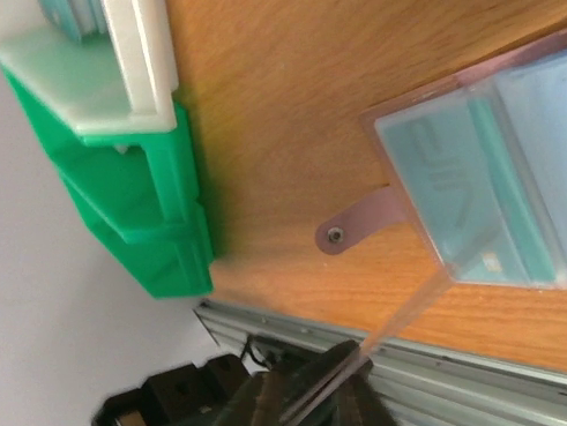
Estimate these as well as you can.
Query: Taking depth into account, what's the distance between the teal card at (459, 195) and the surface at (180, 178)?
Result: 23.5cm.
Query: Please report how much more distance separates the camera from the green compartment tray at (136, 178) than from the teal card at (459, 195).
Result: 25.1cm.
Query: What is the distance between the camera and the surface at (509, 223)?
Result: 18.5cm.
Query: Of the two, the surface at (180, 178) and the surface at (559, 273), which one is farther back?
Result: The surface at (180, 178).
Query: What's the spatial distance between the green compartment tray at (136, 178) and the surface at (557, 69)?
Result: 38.4cm.
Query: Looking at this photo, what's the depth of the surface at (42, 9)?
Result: 38.4cm.
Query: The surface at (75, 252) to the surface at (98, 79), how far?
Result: 39.8cm.
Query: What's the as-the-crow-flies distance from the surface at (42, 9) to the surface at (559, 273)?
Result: 41.7cm.
